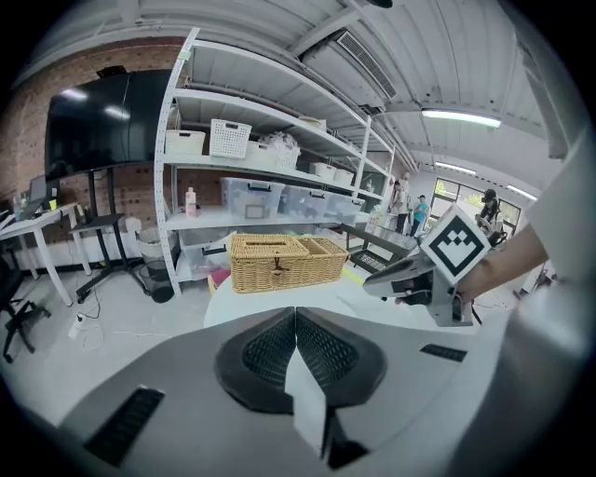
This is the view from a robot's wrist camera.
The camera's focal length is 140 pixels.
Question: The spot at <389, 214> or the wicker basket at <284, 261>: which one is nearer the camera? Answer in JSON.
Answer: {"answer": "wicker basket at <284, 261>"}

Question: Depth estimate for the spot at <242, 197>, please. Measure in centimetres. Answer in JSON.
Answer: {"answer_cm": 91.3}

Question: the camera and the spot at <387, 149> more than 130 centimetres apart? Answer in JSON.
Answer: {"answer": true}

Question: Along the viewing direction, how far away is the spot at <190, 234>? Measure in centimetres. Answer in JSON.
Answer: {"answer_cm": 100.4}

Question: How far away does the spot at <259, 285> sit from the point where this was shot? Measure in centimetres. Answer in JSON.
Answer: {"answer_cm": 30.4}

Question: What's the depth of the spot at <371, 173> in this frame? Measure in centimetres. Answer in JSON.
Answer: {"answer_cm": 233.0}

